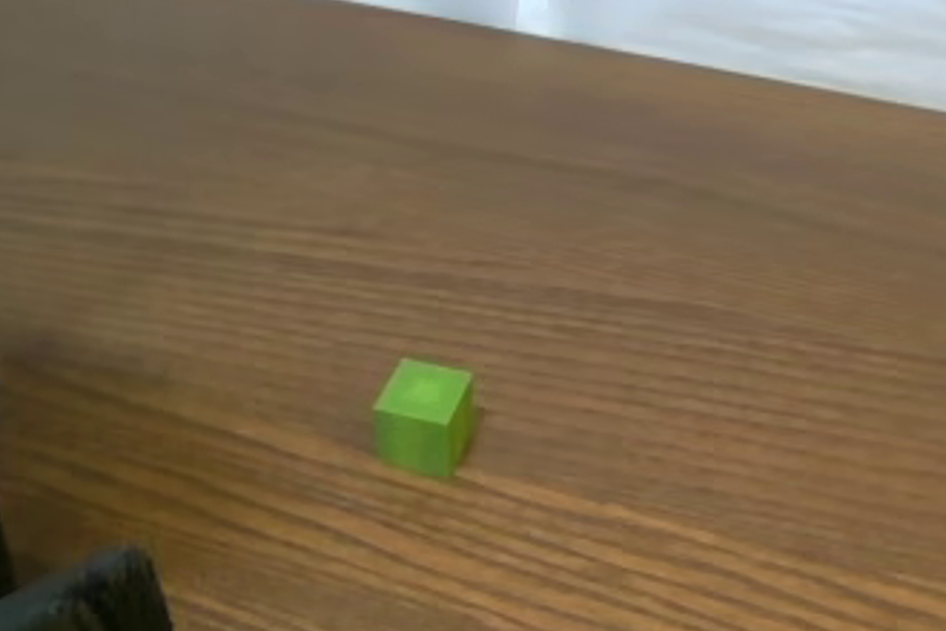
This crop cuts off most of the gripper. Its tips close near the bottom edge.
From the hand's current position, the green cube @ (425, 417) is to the left.
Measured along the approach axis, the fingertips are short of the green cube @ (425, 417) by 18.7 centimetres.
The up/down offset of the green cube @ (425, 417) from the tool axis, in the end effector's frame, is 10.6 centimetres down.
